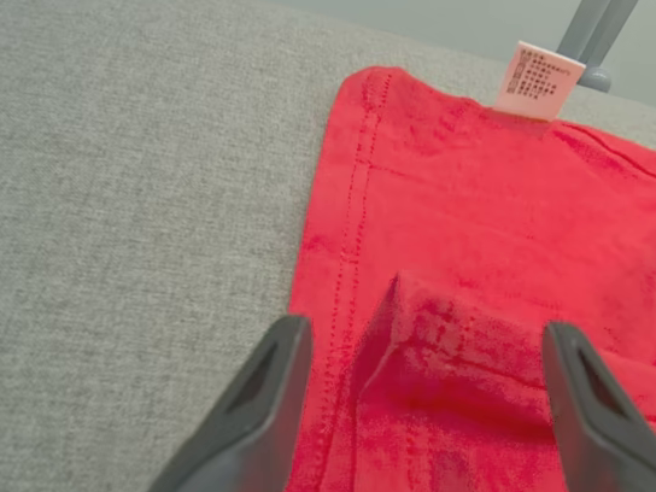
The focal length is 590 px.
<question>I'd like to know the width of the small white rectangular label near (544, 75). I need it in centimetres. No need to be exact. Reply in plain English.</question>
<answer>The small white rectangular label near (544, 75) is roughly 2 cm across.</answer>
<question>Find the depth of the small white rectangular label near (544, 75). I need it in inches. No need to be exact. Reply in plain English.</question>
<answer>The camera is separated from the small white rectangular label near (544, 75) by 8 in.</answer>
